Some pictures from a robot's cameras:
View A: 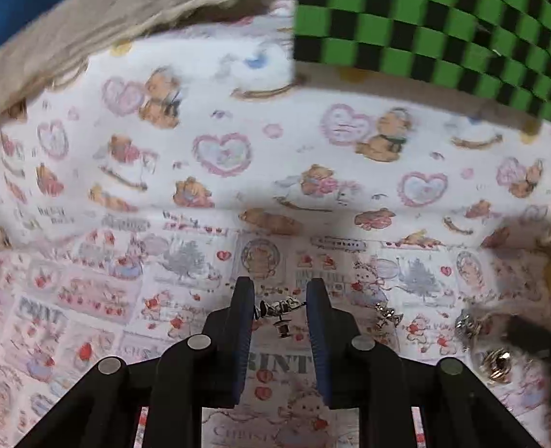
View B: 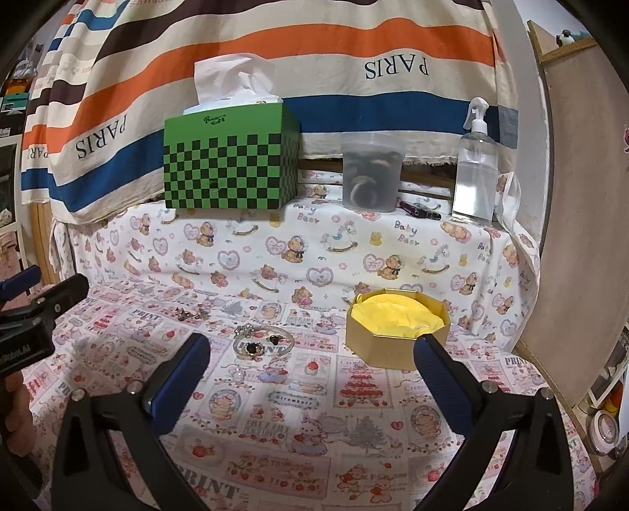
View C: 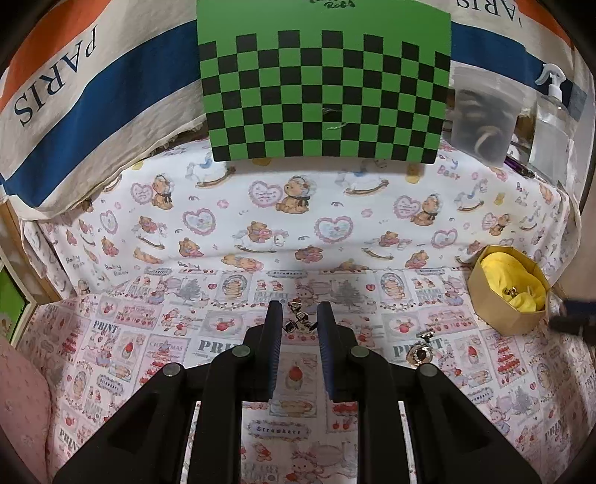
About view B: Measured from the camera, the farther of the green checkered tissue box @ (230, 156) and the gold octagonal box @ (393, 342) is the green checkered tissue box.
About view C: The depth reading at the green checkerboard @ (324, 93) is 5 in.
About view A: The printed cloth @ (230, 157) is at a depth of 7 in.
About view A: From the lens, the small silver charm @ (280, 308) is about 7 in away.
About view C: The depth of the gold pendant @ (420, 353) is 7 in.
